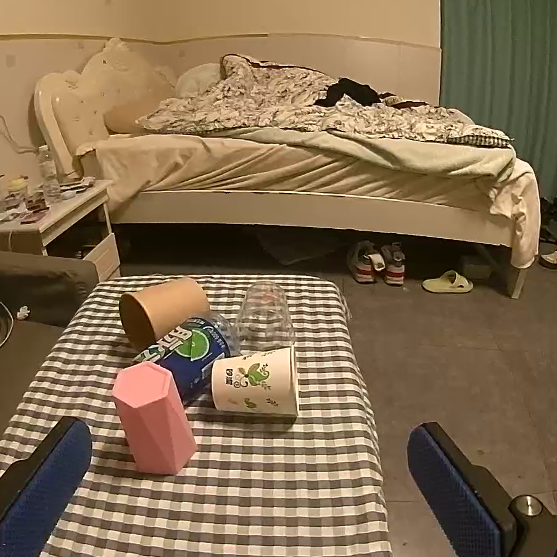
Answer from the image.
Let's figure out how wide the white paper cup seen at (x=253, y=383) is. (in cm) 5.6 cm
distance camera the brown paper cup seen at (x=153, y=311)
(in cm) 41.3 cm
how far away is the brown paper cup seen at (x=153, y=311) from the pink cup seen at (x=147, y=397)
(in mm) 148 mm
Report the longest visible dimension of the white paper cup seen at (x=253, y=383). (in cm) 8.2 cm
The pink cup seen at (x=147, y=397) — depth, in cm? 28.4 cm
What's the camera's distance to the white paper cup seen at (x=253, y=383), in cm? 35.0 cm
